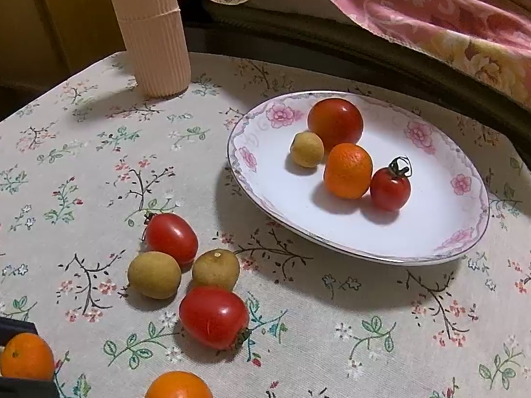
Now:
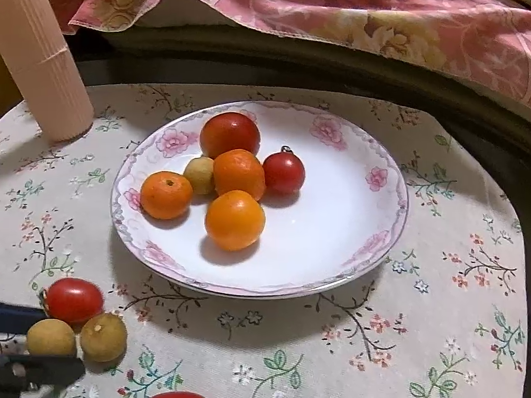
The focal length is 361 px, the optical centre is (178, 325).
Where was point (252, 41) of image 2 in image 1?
[357, 40]
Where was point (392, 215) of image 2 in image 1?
[475, 216]
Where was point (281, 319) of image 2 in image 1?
[377, 289]
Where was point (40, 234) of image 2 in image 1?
[137, 176]
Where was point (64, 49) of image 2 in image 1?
[176, 9]
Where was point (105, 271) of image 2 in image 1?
[209, 219]
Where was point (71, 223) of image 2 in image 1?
[172, 171]
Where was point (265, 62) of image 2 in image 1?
[367, 62]
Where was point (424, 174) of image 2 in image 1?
[495, 191]
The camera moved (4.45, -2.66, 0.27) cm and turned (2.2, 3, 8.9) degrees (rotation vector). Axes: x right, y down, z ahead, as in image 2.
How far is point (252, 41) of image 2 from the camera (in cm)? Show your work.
In image 1: (357, 40)
Lens distortion: too large to triangulate
Estimated depth ≈ 22.6 cm
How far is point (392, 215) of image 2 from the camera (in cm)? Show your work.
In image 1: (475, 216)
Lens distortion: too large to triangulate
Estimated depth ≈ 16.5 cm
